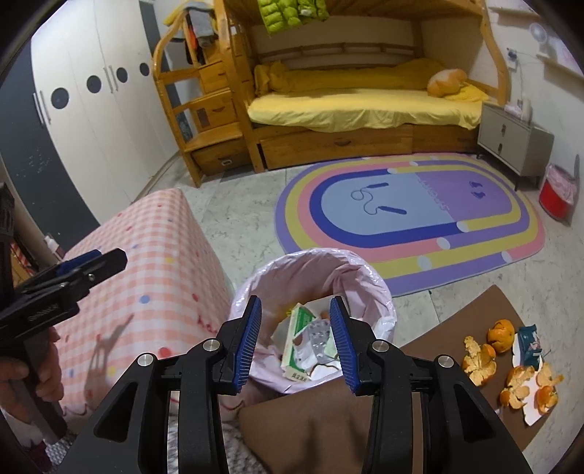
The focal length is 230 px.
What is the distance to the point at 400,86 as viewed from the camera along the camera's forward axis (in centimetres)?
153.3

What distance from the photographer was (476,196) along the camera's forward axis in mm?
860

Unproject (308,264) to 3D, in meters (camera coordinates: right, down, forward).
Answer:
(0.026, 0.034, 0.448)

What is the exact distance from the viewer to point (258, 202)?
1.095 m

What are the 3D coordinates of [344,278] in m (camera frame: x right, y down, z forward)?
(0.098, 0.060, 0.440)

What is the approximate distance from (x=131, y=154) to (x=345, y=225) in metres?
1.747

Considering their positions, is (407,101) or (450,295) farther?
(407,101)

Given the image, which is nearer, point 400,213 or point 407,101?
point 400,213

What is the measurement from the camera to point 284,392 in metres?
0.271

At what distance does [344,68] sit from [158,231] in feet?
8.517

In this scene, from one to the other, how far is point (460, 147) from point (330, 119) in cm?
95.8

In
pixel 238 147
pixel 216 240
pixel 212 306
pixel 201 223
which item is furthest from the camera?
pixel 238 147

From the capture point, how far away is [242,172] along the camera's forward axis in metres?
1.400

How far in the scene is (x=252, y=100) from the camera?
127.1 centimetres

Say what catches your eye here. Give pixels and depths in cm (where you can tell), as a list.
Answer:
- pink liner (365, 277): 38.0 cm
- pink checked table (146, 274): 27.5 cm
- dark teal wrapper (530, 342)

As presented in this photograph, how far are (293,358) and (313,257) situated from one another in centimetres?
19.8

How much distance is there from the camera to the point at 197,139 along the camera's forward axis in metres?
1.313

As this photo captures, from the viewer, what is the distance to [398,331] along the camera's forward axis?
550 mm
